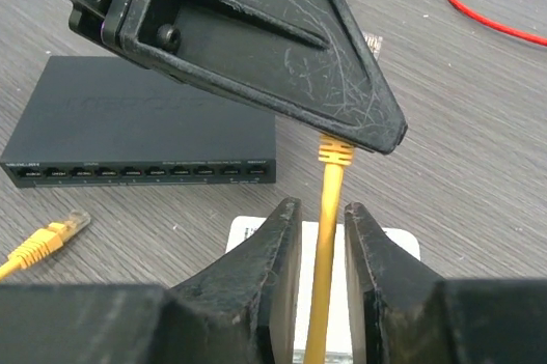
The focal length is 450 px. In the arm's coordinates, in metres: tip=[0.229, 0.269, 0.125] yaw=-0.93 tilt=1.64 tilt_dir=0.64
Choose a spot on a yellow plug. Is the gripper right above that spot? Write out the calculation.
Yellow plug: pixel (46, 241)
Spot straight below the gripper: (320, 212)
Error right in the picture ~ -0.141 m
Error up in the picture ~ 0.044 m (measured parallel to the ground, though from here the point appears below the landing spot)
Picture right, in the arm's axes = (cos(yaw), sin(yaw)) = (cos(-0.93), sin(-0.93)) = (0.598, -0.802)
Picture up, in the arm's axes = (-sin(yaw), cos(yaw)) = (0.802, 0.598)
Move = error right * picture right + error up * picture up = -0.141 * (0.598, -0.802) + 0.044 * (0.802, 0.598) = (-0.049, 0.139) m
Target = tip + move = (0.229, 0.269) + (-0.049, 0.139) = (0.180, 0.408) m
Length of the move = sqrt((-0.049)**2 + 0.139**2) = 0.147 m
Lined up (within 0.02 m)? 0.147 >= 0.02, so no
